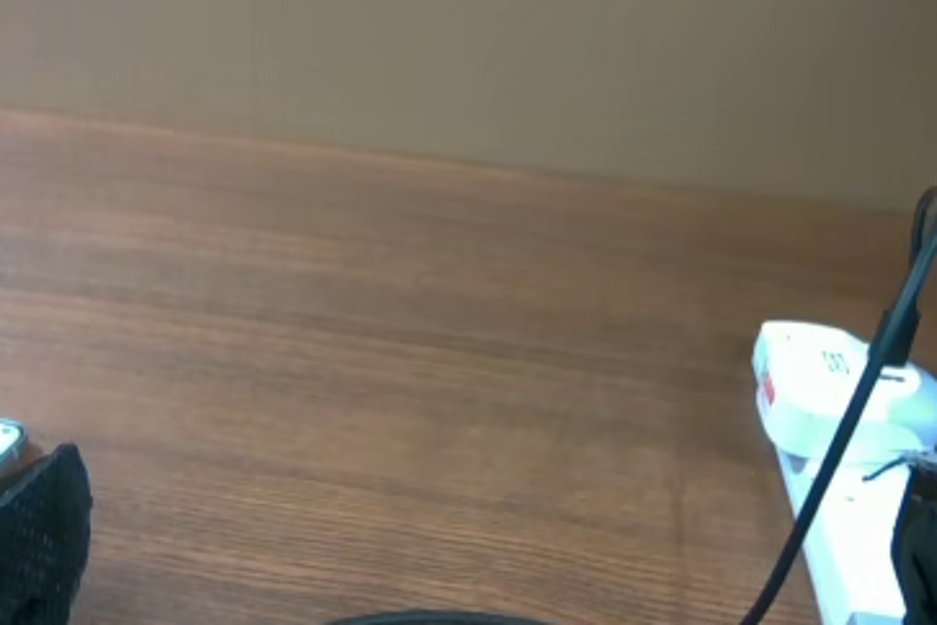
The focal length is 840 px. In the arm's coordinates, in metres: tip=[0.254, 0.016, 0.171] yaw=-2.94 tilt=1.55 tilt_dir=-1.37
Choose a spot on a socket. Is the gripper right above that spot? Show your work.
Socket: at (806, 373)
Going straight down, the gripper lands: below the picture
Gap right in the picture: about 0.149 m
Gap up in the picture: about 0.224 m
Picture right, in the arm's axes = (cos(yaw), sin(yaw)) = (cos(-2.94), sin(-2.94)) = (-0.980, -0.200)
Picture up, in the arm's axes = (-sin(yaw), cos(yaw)) = (0.200, -0.980)
Move = gap right * picture right + gap up * picture up = 0.149 * (-0.980, -0.200) + 0.224 * (0.200, -0.980) = (-0.101, -0.249) m
New position = tip + move = (0.254, 0.016) + (-0.101, -0.249) = (0.153, -0.233) m
Length of the move = sqrt((-0.101)^2 + (-0.249)^2) = 0.269 m
Lined up (within 0.02 m)? 0.269 >= 0.02, so no
